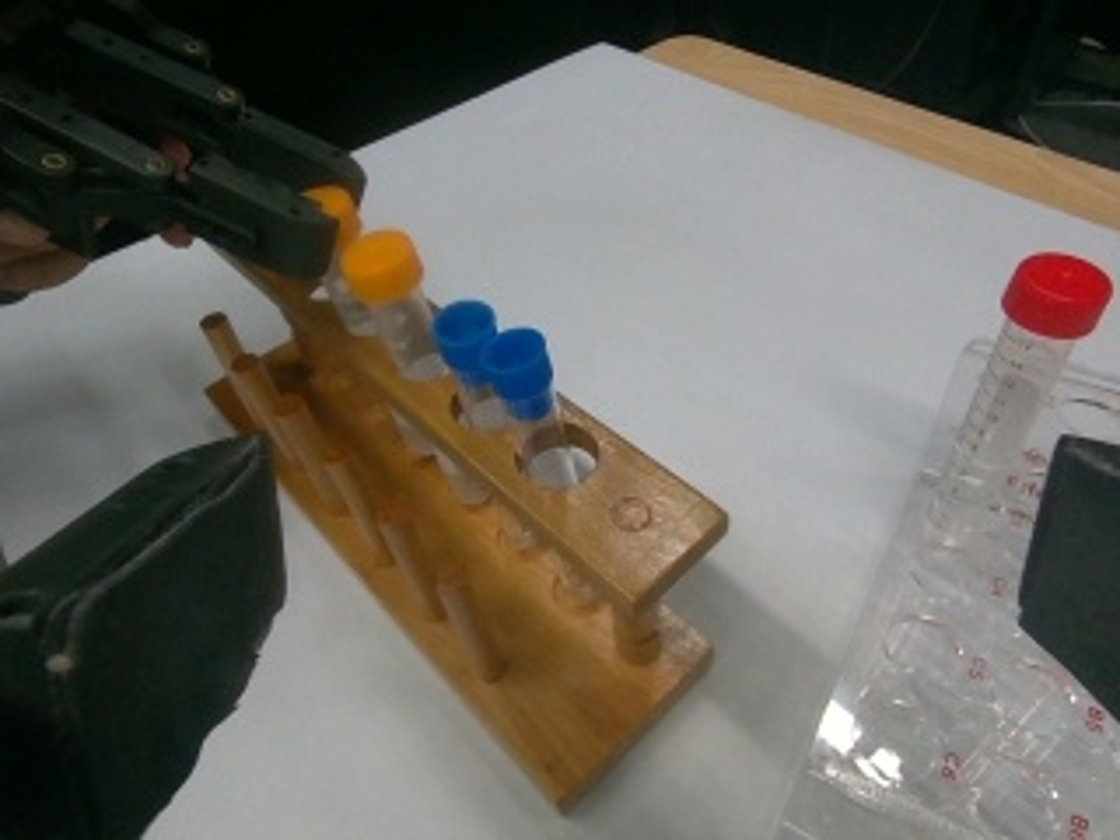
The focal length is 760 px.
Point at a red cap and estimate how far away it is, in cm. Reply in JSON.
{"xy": [1055, 299], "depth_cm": 17.4}
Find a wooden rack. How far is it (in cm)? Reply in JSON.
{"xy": [540, 621], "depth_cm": 25.1}
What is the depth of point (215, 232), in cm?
20.6
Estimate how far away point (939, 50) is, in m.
1.418
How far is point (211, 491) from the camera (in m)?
0.073
